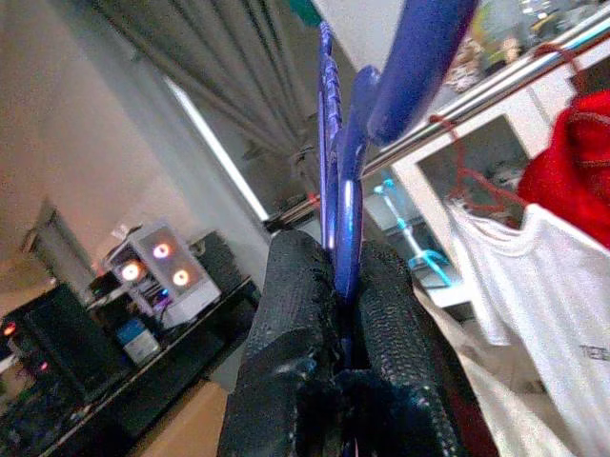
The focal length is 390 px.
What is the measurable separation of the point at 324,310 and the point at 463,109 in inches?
16.98

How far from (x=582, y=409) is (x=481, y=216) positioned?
277mm

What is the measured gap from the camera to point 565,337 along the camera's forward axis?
46.1cm

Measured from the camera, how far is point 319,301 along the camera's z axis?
66 millimetres

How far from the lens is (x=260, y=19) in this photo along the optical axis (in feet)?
4.006

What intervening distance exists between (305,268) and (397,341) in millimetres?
21

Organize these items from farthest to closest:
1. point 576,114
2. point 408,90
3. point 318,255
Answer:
1. point 576,114
2. point 318,255
3. point 408,90

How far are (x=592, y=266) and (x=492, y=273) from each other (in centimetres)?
19.5

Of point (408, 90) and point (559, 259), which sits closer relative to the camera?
point (408, 90)

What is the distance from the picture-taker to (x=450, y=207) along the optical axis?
56.3cm

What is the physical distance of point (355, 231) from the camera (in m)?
0.071

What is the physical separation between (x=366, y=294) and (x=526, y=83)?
41.4 centimetres

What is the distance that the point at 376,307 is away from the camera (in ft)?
0.219

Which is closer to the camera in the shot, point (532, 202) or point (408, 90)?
point (408, 90)

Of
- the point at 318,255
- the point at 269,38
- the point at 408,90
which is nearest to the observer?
the point at 408,90

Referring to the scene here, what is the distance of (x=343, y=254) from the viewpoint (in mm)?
72

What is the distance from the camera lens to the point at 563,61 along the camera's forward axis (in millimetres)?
361

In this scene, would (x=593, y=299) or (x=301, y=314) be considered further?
(x=593, y=299)

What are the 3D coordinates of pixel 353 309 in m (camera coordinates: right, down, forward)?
(0.009, 0.016, 0.073)

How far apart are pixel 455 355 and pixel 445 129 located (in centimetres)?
43.9

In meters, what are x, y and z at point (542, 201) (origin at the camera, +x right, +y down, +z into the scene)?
(0.272, -0.029, 0.440)

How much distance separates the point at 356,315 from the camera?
0.228ft

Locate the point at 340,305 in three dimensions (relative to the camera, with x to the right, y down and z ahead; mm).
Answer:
(7, 15, 72)
